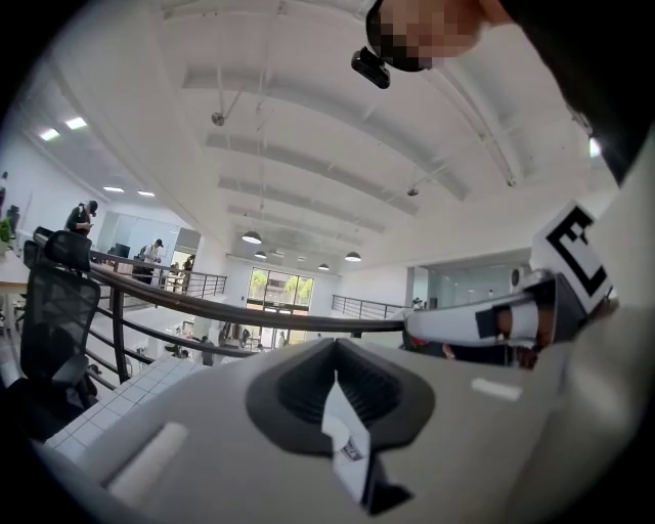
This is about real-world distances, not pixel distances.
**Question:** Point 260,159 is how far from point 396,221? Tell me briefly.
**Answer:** 4.22 meters

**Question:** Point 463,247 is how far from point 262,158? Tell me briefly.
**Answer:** 4.84 meters

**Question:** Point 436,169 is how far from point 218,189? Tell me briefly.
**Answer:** 5.40 meters

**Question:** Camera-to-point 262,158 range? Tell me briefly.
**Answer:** Point 262,158 sits about 2.73 meters away.

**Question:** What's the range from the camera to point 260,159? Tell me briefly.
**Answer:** Maybe 2.86 meters.

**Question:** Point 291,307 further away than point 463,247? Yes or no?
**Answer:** yes

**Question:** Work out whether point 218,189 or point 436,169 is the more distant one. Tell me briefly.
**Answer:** Point 218,189 sits farther back.

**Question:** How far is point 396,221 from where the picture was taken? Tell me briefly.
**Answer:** About 4.70 meters.

